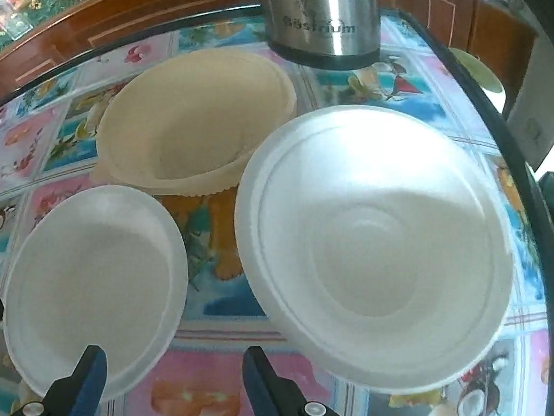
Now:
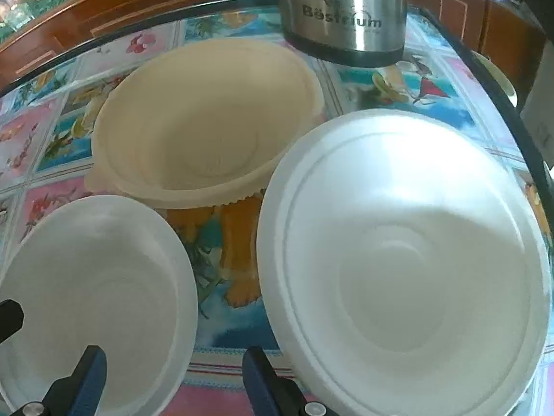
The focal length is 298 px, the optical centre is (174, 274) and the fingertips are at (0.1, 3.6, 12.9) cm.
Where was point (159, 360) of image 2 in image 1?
[156, 329]
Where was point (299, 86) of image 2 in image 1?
[275, 89]
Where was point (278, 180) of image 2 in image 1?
[251, 170]
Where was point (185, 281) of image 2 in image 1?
[177, 260]
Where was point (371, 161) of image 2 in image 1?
[339, 151]
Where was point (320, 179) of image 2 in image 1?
[290, 169]
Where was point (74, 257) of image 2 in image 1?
[79, 243]
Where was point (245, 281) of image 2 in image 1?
[230, 258]
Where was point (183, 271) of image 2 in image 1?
[177, 251]
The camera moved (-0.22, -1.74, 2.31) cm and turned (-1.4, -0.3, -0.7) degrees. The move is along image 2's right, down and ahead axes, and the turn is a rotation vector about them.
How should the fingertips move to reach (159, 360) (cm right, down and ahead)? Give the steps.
Same point in image 1: (156, 329)
Lens distortion: small
With the camera's turn undone = (156, 329) rotated by (1.4, 0.3, 0.7) degrees = (157, 321)
Parallax in y = 321 - 360 = -39 px
Pixels from centre = 321 - 274 = 47 px
Depth = (focal length * move down - pixels from centre * move ahead) / parallax = (298 * (-1.74) - 47 * 2.31) / (-39) = (-518.52 - 108.57) / (-39) = -627.09 / (-39) = 16.1 cm
Right of the camera: about -0.8 cm
Down from the camera: about 4.8 cm
Offset = (right, down, depth) - fingertips = (-0.8, 4.8, 16.1) - (0.1, 3.6, 12.9) = (-0.9, 1.2, 3.2) cm
Between the fingers? no
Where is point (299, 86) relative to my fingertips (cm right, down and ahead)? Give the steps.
Same point in image 1: (275, 89)
Lens distortion: too large to triangulate
Estimated depth: about 13.5 cm
Right of the camera: about 7.2 cm
Down from the camera: about -10.8 cm
Offset = (right, down, depth) - fingertips = (7.2, -10.8, 13.5) - (0.1, 3.6, 12.9) = (7.1, -14.4, 0.6) cm
Between the fingers? no
